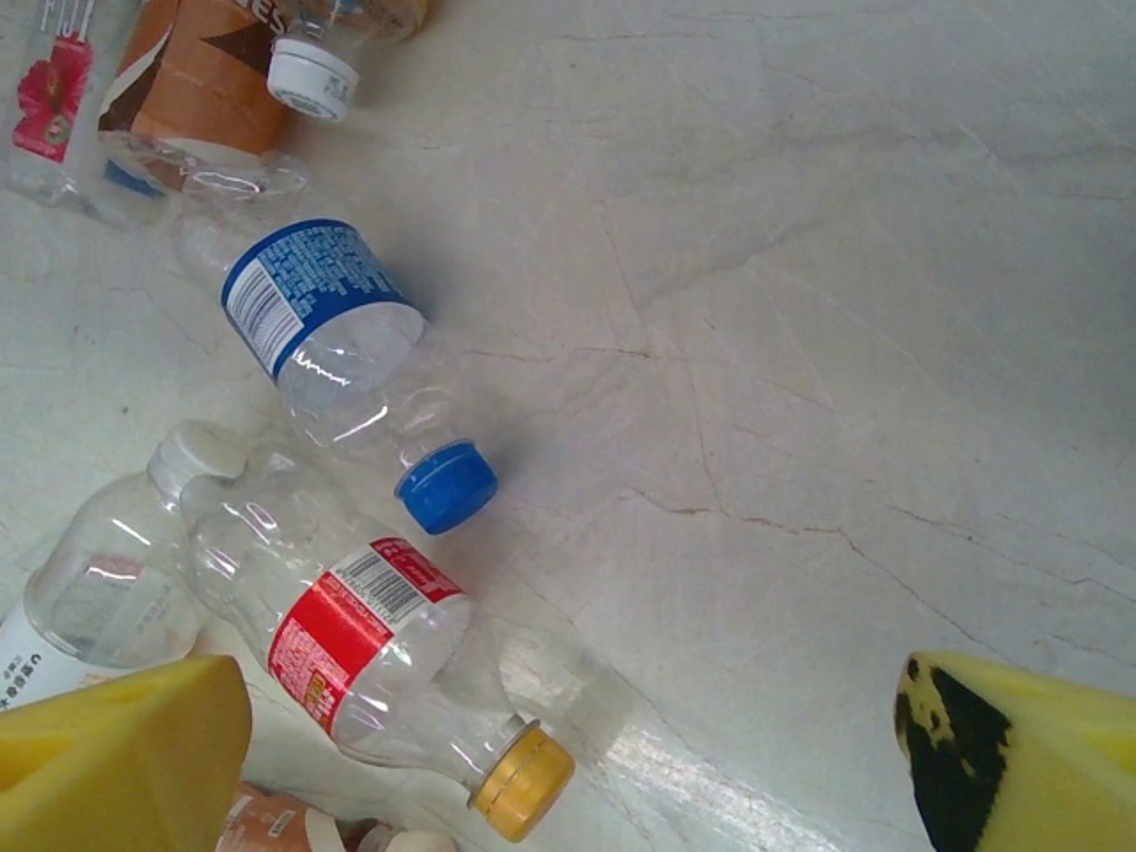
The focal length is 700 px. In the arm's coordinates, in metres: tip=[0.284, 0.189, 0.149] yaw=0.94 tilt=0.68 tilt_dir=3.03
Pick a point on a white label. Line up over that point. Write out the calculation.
White label: at (38, 673)
Going straight down, the gripper lands at: (733, 586)
Gap right in the picture ≈ -0.243 m
Gap up in the picture ≈ -0.032 m
Picture right, in the arm's axes = (cos(yaw), sin(yaw)) = (cos(0.94), sin(0.94)) = (0.590, 0.808)
Picture up, in the arm's axes = (-sin(yaw), cos(yaw)) = (-0.808, 0.590)
Move = gap right × picture right + gap up × picture up = -0.243 × (0.590, 0.808) + (-0.032) × (-0.808, 0.590) = (-0.118, -0.215) m
Target = tip + move = (0.284, 0.189) + (-0.118, -0.215) = (0.166, -0.026) m
Distance to move = √((-0.118)² + (-0.215)²) = 0.245 m
Lined up to begin with (within 0.02 m)? 0.245 ≥ 0.02, so no
